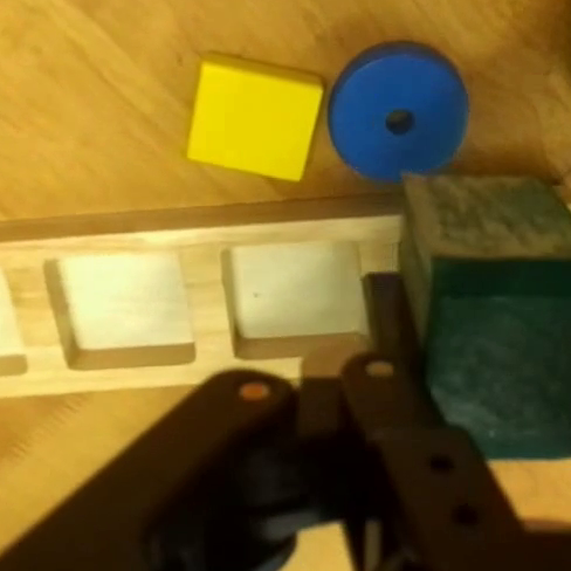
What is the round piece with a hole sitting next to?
It is next to the flat square piece, on the wooden surface.

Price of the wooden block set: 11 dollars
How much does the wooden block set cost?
11 dollars

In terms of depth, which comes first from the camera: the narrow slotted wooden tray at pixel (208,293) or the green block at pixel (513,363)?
The green block

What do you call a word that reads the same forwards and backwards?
A palindrome

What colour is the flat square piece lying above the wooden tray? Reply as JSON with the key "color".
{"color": "yellow"}

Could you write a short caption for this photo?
A robot gripper reaches over a wooden tray with square recesses, with colourful blocks close by.

